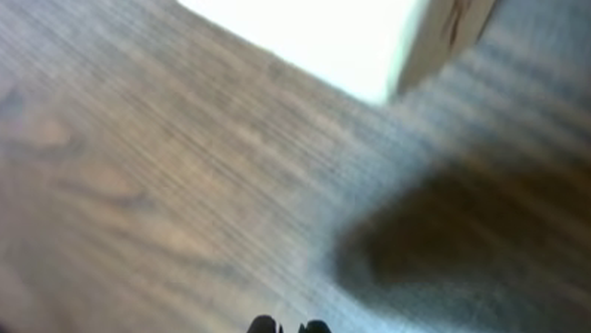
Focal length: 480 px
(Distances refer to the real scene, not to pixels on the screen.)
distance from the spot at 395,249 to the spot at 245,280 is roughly 1.8 inches
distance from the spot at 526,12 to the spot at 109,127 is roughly 4.2 inches
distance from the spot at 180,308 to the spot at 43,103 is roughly 3.0 inches
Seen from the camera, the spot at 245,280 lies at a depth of 4.8 inches.
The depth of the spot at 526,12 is 2.5 inches.
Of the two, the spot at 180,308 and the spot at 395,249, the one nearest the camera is the spot at 395,249.
